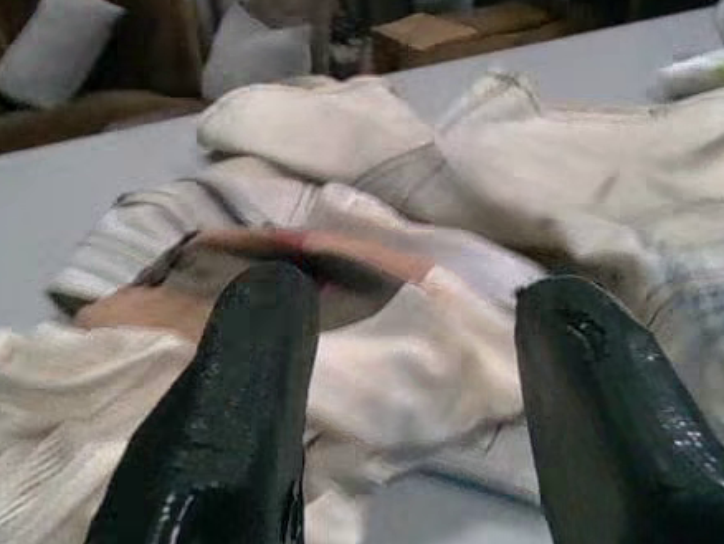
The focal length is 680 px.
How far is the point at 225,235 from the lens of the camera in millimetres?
261

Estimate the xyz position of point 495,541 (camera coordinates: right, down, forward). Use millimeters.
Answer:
(44, 89, 224)

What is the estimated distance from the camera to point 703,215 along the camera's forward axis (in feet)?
1.180

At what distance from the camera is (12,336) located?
0.746ft

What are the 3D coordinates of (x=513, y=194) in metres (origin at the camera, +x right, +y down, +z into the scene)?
(0.068, -0.035, 0.302)

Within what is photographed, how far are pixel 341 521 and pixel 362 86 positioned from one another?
0.426 m

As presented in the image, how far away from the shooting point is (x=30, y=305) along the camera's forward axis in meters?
0.375

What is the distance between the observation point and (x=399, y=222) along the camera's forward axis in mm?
283

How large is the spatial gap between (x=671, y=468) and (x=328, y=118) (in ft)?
1.431

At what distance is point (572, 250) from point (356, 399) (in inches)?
4.41

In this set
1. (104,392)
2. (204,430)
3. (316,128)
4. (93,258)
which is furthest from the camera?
(316,128)

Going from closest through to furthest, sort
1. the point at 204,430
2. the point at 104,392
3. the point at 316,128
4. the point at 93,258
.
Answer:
the point at 204,430
the point at 104,392
the point at 93,258
the point at 316,128

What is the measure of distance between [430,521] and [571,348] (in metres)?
0.170

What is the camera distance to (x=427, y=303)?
0.238 metres

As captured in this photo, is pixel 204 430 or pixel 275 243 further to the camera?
pixel 275 243

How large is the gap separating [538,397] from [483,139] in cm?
40.8

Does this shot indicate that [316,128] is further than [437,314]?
Yes

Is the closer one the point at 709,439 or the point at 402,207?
the point at 709,439

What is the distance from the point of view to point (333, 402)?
206 millimetres

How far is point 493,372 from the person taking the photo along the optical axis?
0.233m

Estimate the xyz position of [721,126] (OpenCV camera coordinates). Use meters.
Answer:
(0.258, -0.104, 0.478)

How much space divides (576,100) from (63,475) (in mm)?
522

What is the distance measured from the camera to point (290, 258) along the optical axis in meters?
0.256
